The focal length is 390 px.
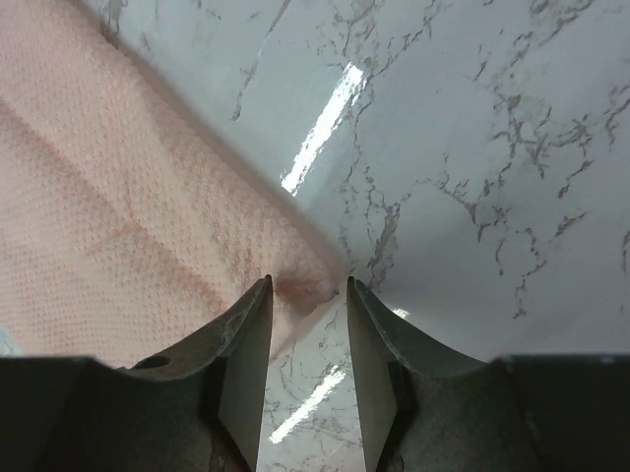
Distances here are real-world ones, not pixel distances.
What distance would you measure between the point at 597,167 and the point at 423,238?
0.176 feet

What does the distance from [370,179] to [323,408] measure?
0.112 meters

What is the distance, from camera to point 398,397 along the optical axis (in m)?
0.063

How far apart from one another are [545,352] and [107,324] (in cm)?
21.8

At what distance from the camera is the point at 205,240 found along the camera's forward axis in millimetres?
170

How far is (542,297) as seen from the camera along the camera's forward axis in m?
0.124

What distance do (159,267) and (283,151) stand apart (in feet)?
0.288

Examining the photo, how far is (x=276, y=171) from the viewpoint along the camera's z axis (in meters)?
0.153

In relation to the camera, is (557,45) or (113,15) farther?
(113,15)

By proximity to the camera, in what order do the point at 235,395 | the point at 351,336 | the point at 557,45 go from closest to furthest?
the point at 235,395 < the point at 557,45 < the point at 351,336

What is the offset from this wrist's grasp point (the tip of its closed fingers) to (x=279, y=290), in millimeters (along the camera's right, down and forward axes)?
(-12, 2, 11)

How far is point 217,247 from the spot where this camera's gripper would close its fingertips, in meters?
0.047

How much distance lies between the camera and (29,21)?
6.97 inches

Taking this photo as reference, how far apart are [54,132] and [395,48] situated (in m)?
0.174

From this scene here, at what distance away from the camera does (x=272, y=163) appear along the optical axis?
152 millimetres

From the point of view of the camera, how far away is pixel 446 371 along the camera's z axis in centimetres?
6.7

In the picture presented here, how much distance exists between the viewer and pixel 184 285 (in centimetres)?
18.3

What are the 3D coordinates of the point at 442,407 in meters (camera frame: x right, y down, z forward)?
(0.016, 0.021, 0.047)

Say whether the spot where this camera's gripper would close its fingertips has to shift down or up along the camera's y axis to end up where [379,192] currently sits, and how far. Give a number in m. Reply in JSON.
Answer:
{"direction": "up", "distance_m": 0.037}

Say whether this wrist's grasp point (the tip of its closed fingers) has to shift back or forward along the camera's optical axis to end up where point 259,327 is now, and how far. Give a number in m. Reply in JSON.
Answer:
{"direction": "back", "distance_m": 0.036}

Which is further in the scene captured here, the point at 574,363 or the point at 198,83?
the point at 198,83

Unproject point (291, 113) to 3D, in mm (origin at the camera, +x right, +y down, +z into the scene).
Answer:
(-8, -46, 142)

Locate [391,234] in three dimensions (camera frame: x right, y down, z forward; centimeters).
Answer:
(2.8, -0.1, 14.0)

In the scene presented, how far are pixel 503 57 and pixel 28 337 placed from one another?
323 mm

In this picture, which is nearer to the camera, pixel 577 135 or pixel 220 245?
pixel 577 135

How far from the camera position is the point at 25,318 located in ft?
0.855

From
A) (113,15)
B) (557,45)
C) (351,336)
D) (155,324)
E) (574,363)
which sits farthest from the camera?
(155,324)
